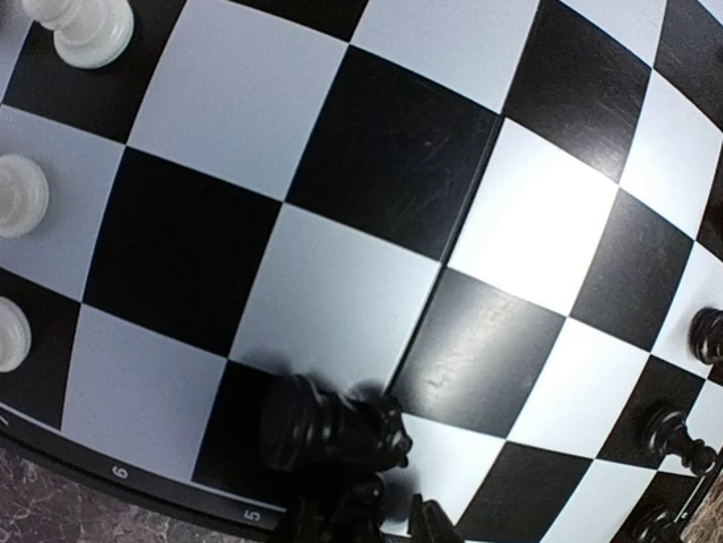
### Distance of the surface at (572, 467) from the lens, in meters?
0.102m

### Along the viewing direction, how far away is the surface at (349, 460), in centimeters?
8.2cm

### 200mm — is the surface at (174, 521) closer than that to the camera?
Yep

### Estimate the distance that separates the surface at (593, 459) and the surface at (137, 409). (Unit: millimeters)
112mm

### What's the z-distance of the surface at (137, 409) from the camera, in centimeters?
8.2cm

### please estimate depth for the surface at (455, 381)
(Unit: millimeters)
91mm

